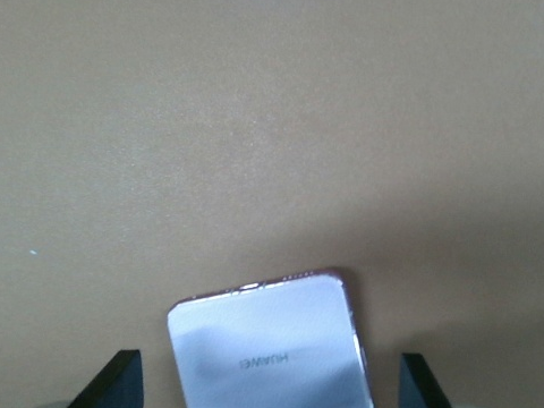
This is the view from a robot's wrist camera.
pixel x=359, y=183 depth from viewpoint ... 184 mm
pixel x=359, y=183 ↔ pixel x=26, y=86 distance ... 158 mm
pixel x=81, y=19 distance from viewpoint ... 204 mm
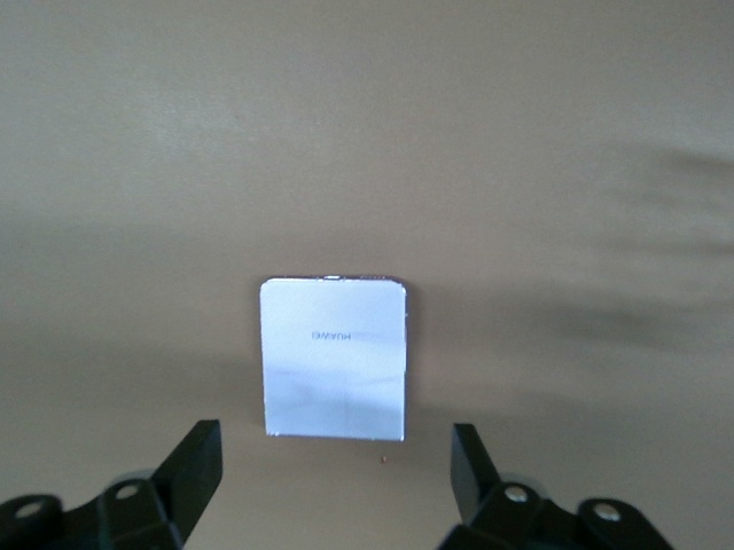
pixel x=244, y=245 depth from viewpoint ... 236 mm
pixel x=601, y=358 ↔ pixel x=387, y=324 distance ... 118 mm
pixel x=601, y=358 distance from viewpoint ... 237 mm
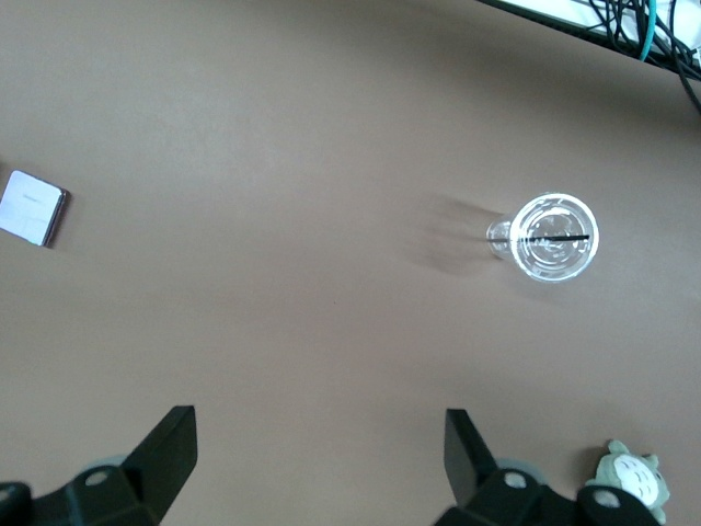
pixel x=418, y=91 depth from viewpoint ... 587 mm
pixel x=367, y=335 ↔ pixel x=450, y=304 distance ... 128 mm
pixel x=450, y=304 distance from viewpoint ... 610 mm
